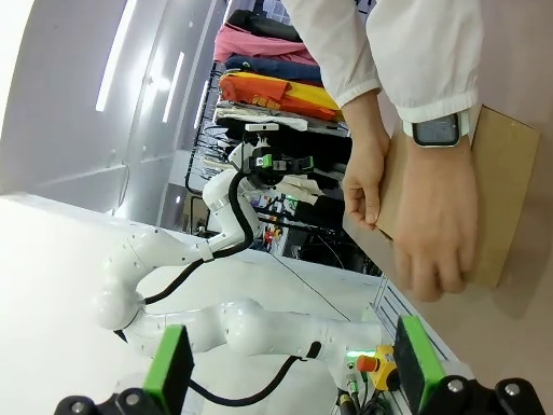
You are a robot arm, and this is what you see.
(1) how far apart the box near column 507, row 188 and the spot at column 75, row 179
Reply in plain English.
Solution: About 3.42 m.
(2) Looking at this photo, what's the depth of the box near column 507, row 188? Reply in plain English.
Solution: The depth is 0.35 m.
(3) If I'm looking through this camera, how far away is the spot at column 75, row 179? Reply in plain English.
Solution: 3.11 m.
(4) So how far away from us is the spot at column 330, row 185 in this picture? Reply in plain English.
Solution: Maybe 2.20 m.
